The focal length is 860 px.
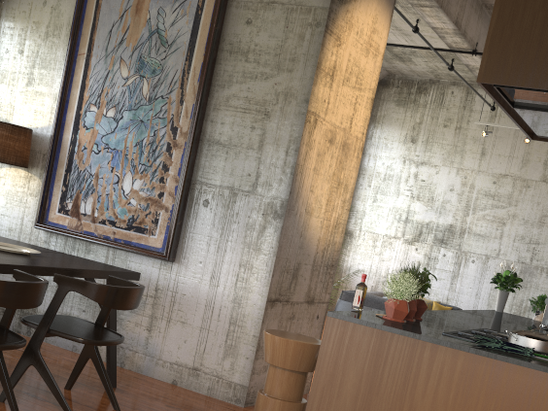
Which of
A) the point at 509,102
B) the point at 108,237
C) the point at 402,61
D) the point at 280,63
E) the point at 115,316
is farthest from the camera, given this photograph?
the point at 402,61

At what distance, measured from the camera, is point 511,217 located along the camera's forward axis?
17.7 metres

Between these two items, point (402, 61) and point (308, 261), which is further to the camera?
point (402, 61)

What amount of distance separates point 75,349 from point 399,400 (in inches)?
190

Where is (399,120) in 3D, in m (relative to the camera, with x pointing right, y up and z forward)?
(2.67, 1.78, 18.90)

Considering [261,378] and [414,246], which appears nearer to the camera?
[261,378]

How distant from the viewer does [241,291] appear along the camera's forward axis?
7.59 m

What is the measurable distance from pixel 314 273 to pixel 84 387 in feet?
8.37

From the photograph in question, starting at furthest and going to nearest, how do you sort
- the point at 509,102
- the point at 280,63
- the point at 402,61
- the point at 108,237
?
the point at 402,61, the point at 108,237, the point at 280,63, the point at 509,102

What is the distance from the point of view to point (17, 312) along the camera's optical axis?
8642mm

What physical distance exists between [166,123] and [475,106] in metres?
11.5

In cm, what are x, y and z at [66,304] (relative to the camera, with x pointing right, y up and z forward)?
(-206, -98, 838)

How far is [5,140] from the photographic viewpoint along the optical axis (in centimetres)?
816

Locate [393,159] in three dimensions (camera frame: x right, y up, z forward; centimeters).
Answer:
(255, 96, 1885)

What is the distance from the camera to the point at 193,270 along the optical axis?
7.81m

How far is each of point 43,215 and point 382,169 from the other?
11365 mm

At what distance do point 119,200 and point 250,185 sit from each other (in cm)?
136

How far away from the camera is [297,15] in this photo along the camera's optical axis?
7.64m

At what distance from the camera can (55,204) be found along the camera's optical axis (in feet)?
27.8

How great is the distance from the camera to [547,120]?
16.6ft

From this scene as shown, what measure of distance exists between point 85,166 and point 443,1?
5.29 metres

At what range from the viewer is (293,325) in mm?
8115
